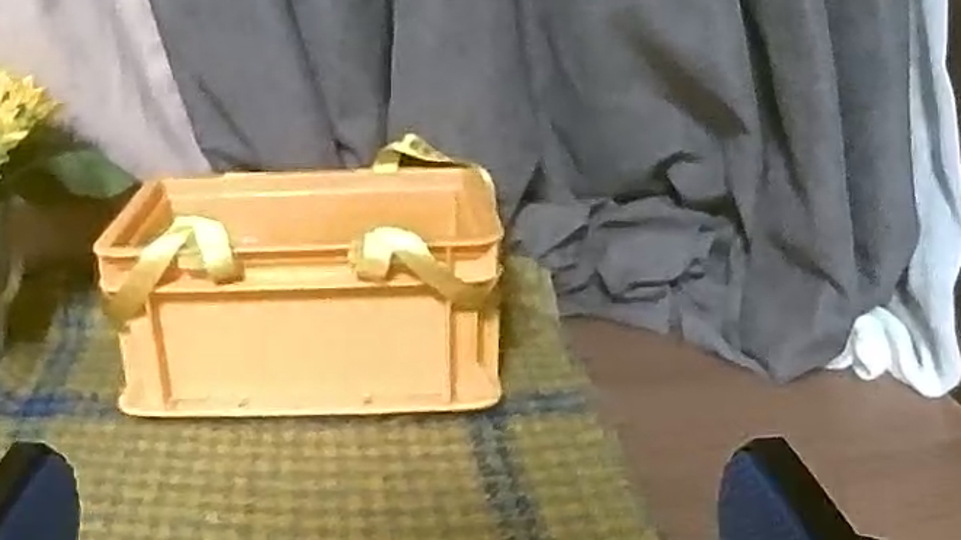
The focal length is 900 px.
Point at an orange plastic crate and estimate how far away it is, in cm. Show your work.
Location: (256, 296)
Endpoints: (106, 299), (496, 286)
Size in pixels = √((496 - 106)² + (299 - 286)²) = 390 px
Actual size ≈ 27.7 cm
Depth = focal length · actual size / size in pixels = 900 · 27.7 / 390 = 63.9 cm
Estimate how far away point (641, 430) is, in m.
0.629
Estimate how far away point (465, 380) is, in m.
0.651
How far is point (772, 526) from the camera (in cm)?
9.1
